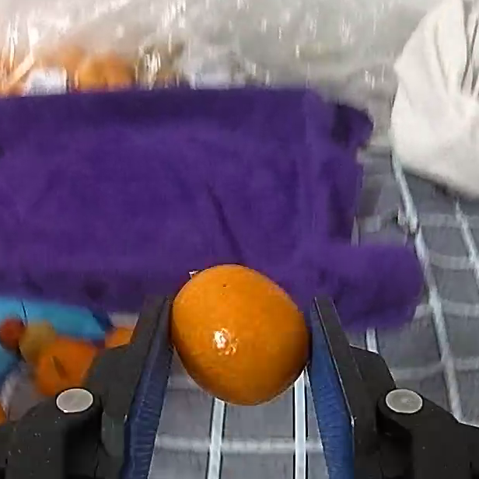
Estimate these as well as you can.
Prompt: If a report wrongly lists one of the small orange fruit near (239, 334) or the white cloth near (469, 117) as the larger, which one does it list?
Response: the small orange fruit

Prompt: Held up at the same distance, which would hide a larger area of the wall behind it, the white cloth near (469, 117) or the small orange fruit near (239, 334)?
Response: the white cloth

